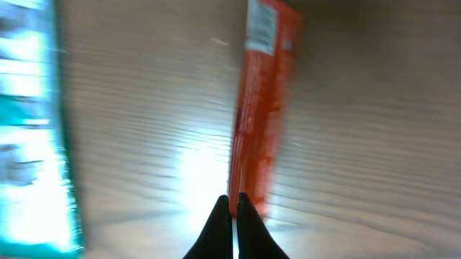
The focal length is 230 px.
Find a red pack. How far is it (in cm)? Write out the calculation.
Pixel: (272, 19)
Edge pixels: (237, 106), (282, 111)
Span in pixels = √((282 - 237)² + (111 - 106)²) = 45 px
Physical span ≈ 3.0 cm
Distance from the camera = focal length × physical span / span in pixels = 230 × 3.0 / 45 = 15.3 cm
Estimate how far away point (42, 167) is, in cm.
17.4
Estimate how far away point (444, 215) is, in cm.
16.0
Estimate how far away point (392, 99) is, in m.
0.145
